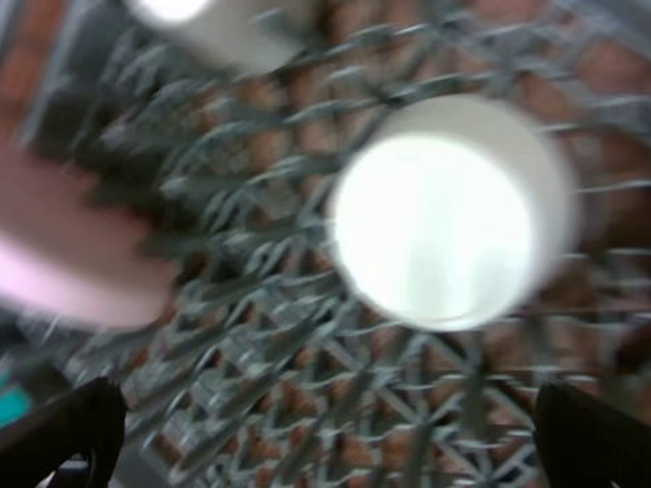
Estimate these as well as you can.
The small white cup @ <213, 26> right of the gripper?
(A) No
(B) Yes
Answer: (A)
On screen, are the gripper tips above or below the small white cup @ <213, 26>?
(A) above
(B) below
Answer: (B)
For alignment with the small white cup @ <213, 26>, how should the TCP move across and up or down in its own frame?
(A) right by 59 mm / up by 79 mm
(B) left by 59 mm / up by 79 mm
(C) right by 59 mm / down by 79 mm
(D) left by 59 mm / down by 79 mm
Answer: (B)
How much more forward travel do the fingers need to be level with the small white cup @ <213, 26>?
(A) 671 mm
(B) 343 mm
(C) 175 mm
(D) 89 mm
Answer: (C)
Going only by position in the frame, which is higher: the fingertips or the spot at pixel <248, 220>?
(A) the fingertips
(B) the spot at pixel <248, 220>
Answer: (B)
